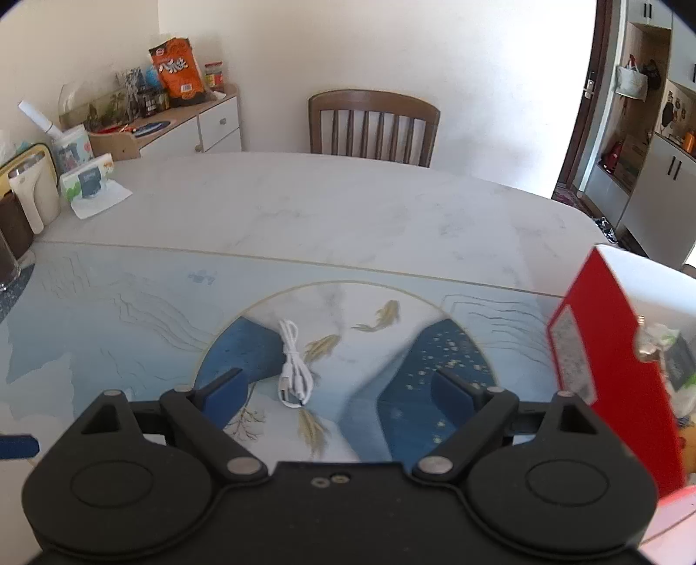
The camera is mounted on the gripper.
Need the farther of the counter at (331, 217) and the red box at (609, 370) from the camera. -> Probably the counter.
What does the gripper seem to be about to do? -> It seems to be reaching toward the bundled white cable, perhaps to pick it up.
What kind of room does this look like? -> A home dining area.
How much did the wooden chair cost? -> Can't tell from the photo.
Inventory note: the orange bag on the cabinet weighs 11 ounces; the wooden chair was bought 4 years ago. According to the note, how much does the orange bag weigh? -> The orange bag weighs 11 ounces.
